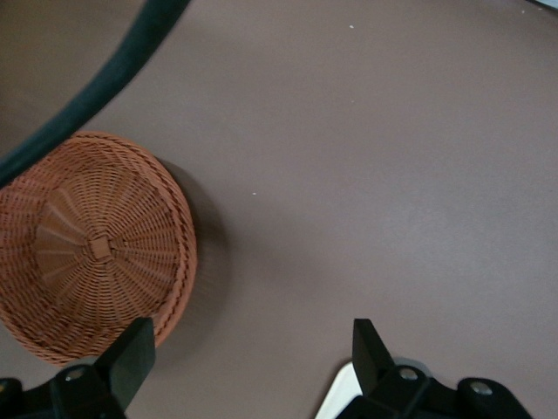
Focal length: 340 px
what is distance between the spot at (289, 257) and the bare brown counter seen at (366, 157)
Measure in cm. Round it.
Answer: approx. 16 cm
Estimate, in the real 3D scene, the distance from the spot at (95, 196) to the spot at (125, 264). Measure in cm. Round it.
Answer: approx. 10 cm
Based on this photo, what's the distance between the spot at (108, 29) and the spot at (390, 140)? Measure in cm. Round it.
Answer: approx. 41 cm
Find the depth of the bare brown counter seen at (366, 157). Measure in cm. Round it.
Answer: approx. 41 cm
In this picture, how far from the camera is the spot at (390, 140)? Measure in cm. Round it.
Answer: approx. 40 cm
